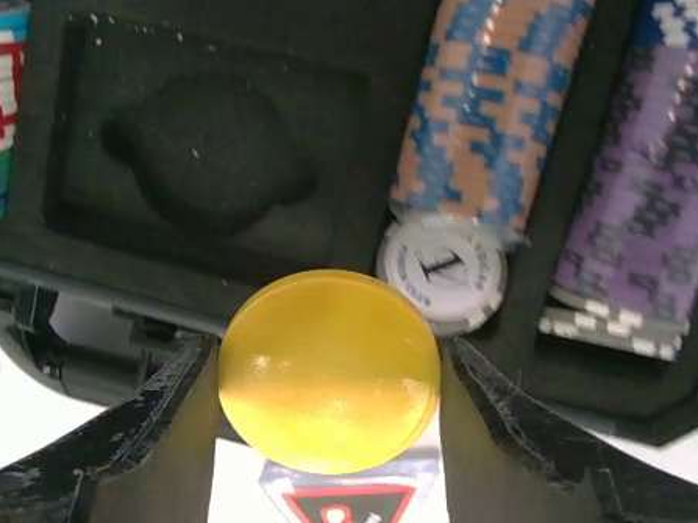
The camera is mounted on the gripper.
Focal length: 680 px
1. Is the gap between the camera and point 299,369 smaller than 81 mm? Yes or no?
no
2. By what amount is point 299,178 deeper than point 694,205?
36 mm
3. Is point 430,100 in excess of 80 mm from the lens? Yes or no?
yes
